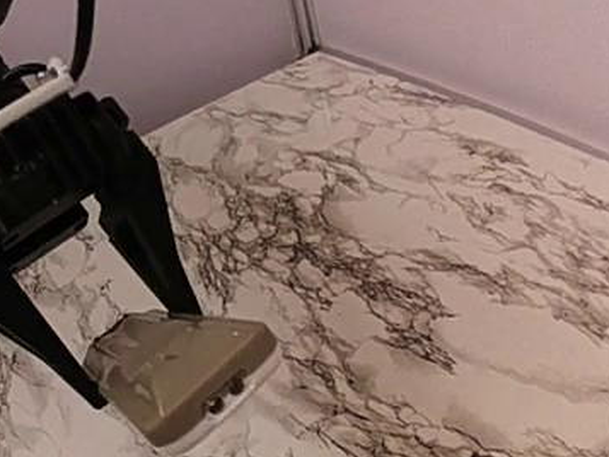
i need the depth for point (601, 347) About 41.7 centimeters.
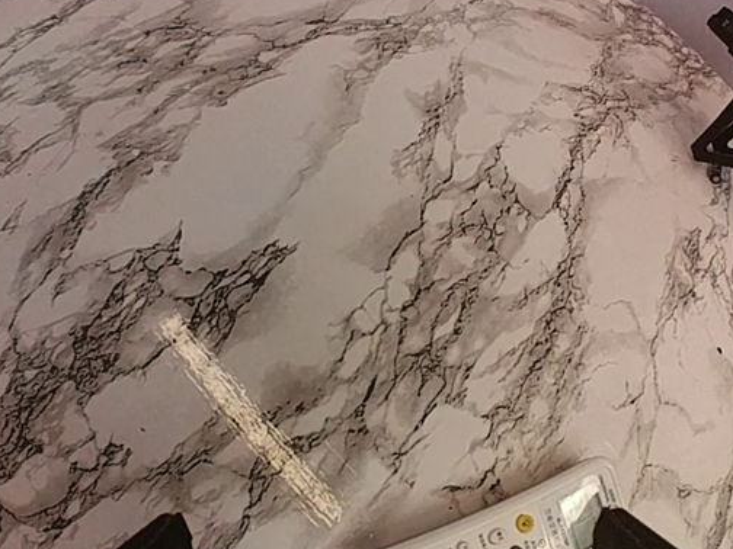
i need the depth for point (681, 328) About 27.5 centimeters.
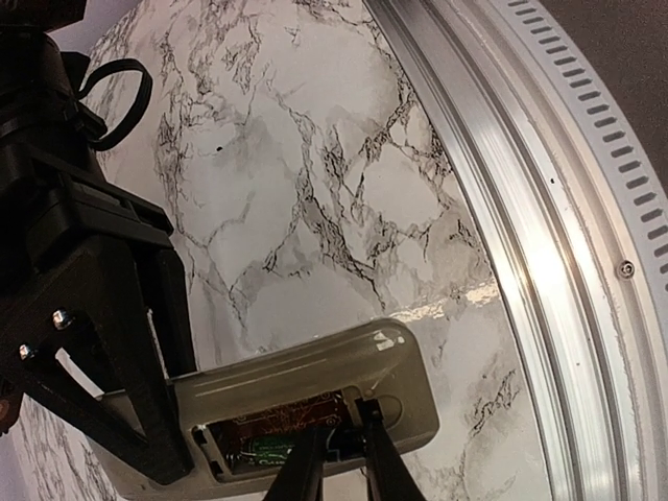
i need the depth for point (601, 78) About 17.1 centimeters.
